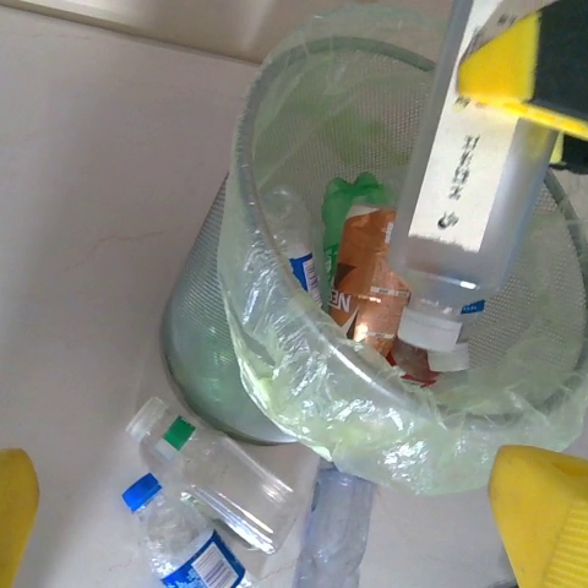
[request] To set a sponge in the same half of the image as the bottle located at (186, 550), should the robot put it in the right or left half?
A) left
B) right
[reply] A
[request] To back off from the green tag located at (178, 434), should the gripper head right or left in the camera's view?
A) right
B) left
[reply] A
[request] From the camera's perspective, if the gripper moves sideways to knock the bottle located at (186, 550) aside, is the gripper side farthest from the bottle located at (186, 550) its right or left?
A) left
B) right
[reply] B
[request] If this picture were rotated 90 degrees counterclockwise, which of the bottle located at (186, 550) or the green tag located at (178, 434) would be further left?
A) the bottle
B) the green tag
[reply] B
